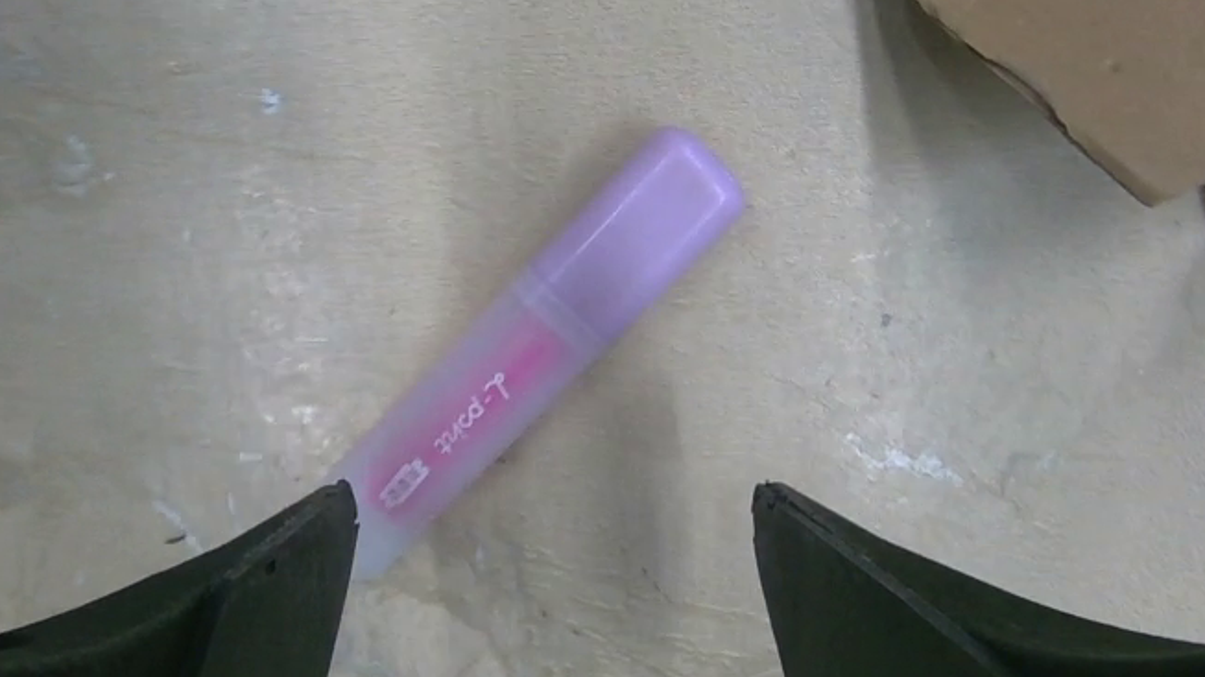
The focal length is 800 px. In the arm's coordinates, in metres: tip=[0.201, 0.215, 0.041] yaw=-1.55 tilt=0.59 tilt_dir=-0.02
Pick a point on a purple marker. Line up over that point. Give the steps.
Purple marker: at (667, 207)
Spot straight below the gripper: (552, 417)
Error right in the image: about 0.022 m
Error up in the image: about 0.048 m
Image right, in the arm's axes = (cos(yaw), sin(yaw)) = (cos(-1.55), sin(-1.55)) = (0.021, -1.000)
Image up, in the arm's axes = (-sin(yaw), cos(yaw)) = (1.000, 0.021)
Move = error right * image right + error up * image up = 0.022 * (0.021, -1.000) + 0.048 * (1.000, 0.021) = (0.048, -0.021) m
New position = tip + move = (0.201, 0.215) + (0.048, -0.021) = (0.249, 0.194) m
Length of the move = sqrt(0.048^2 + (-0.021)^2) = 0.052 m
Lined up before the move (within 0.02 m)? 0.052 >= 0.02, so no
